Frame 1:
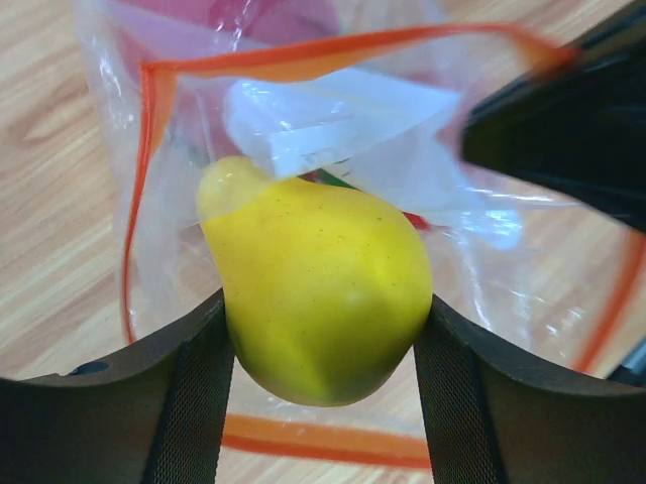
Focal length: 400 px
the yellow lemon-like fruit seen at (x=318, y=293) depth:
9.5 cm
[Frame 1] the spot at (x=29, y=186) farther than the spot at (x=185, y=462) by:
12.2 cm
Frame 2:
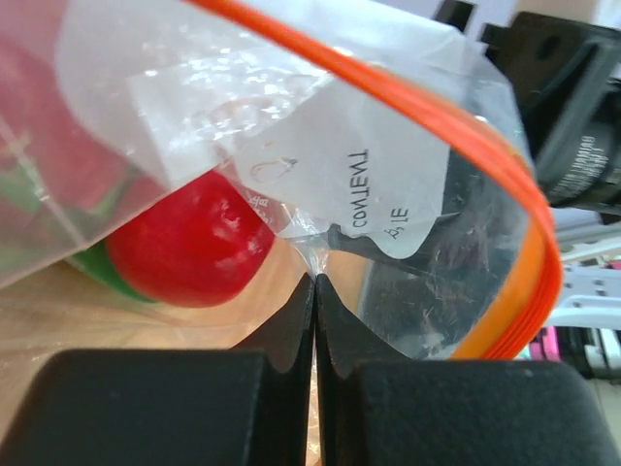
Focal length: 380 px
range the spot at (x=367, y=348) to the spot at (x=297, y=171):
5.6 cm
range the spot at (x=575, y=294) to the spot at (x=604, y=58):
29.2 cm
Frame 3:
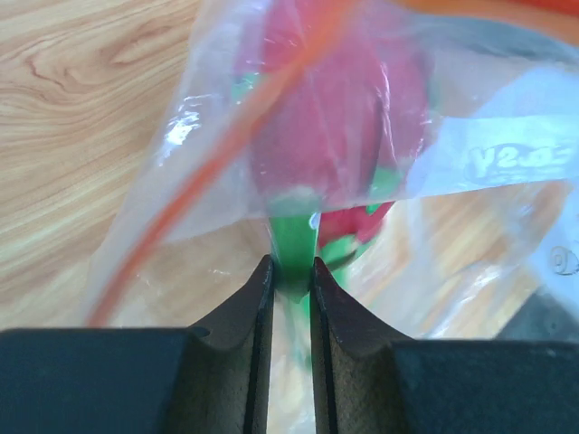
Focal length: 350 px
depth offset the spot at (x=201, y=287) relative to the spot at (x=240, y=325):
15.6 cm
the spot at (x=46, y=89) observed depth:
21.1 cm
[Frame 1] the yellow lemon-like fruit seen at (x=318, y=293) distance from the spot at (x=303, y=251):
1.1 cm
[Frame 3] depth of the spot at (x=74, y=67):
21.7 cm
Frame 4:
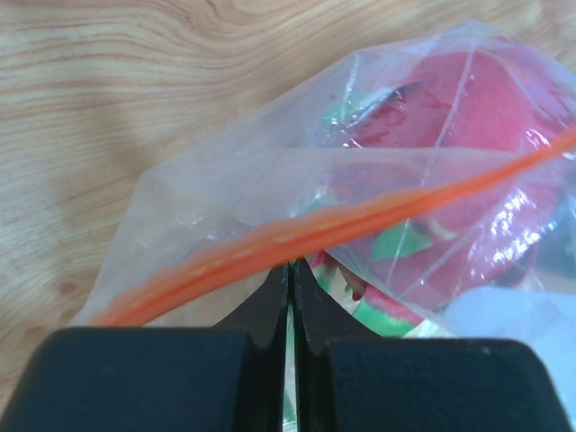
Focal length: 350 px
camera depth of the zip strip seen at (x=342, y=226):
15.2 cm
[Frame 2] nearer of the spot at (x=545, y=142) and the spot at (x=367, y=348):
the spot at (x=367, y=348)
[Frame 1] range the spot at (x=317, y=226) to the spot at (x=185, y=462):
6.3 cm
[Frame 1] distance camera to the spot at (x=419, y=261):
10.8 cm
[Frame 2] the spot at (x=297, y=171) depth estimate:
11.2 cm
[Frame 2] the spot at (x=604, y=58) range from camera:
11.0 cm
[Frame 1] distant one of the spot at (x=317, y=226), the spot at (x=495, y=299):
the spot at (x=495, y=299)
